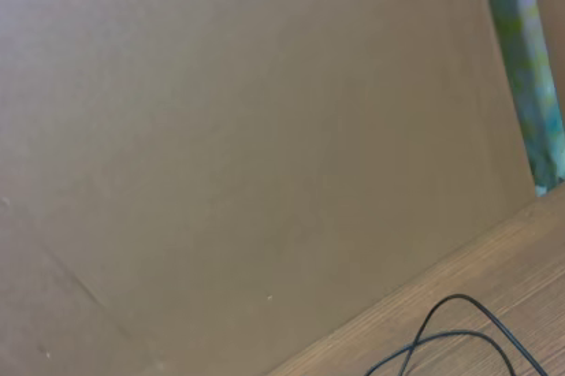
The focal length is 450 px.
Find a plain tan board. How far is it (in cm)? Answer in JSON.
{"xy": [248, 152], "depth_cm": 58.8}
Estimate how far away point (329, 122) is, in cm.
60.6
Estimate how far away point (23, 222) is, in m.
0.538
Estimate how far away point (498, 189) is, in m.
0.730
